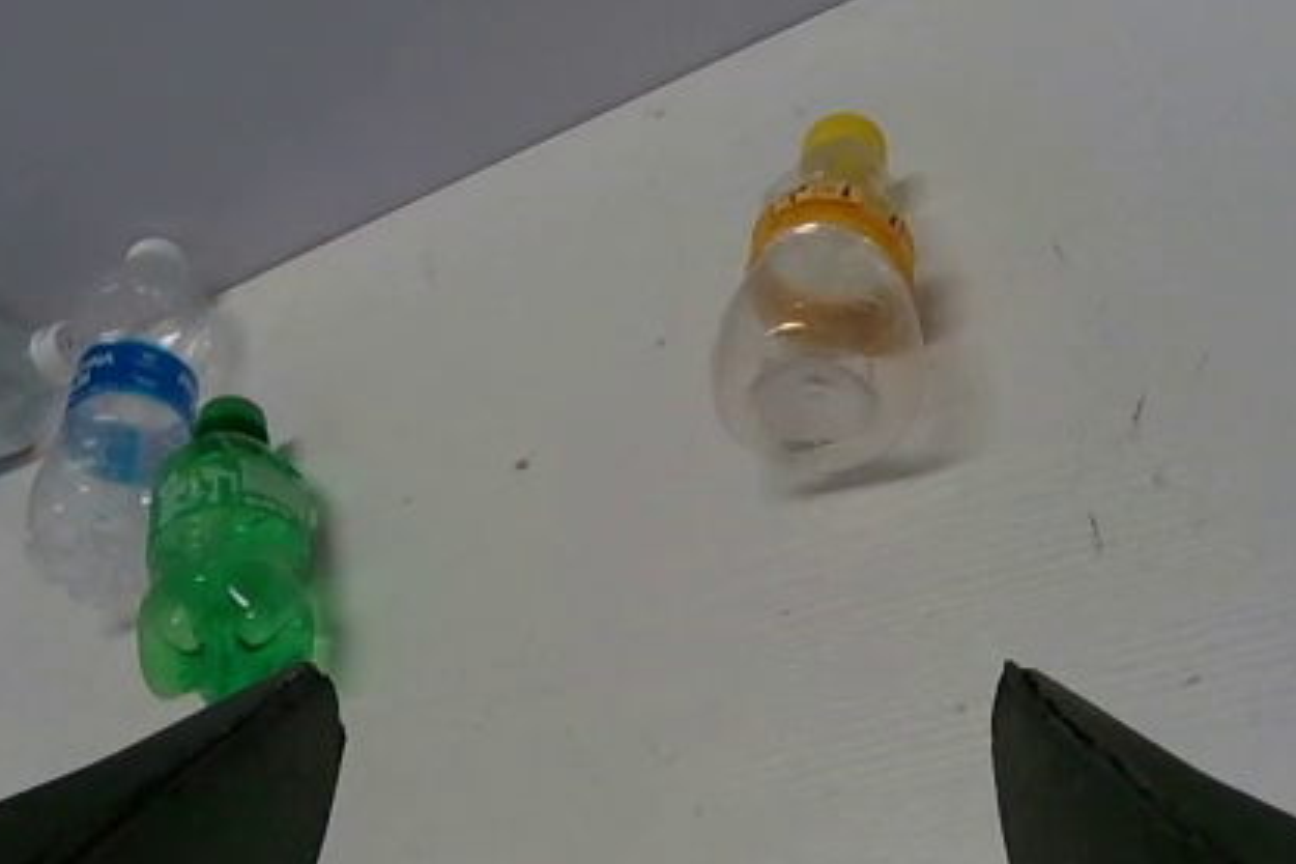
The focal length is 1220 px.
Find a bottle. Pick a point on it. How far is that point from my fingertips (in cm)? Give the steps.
Where the fingertips would meet: at (664, 698), depth ≈ 14.9 cm
Bottle: at (822, 327), depth ≈ 38.3 cm
Ahead = object depth − fingertip depth = 38.3 − 14.9 = 23.4 cm
Right of the fingertips ≈ 4.0 cm
Down from the fingertips ≈ -9.0 cm
Distance = √(ahead² + right² + down²) = √(23.4² + 4.0² + (-9.0)²) = 25.4 cm
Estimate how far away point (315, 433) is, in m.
0.559
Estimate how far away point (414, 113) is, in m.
0.596
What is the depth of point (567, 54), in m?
0.575
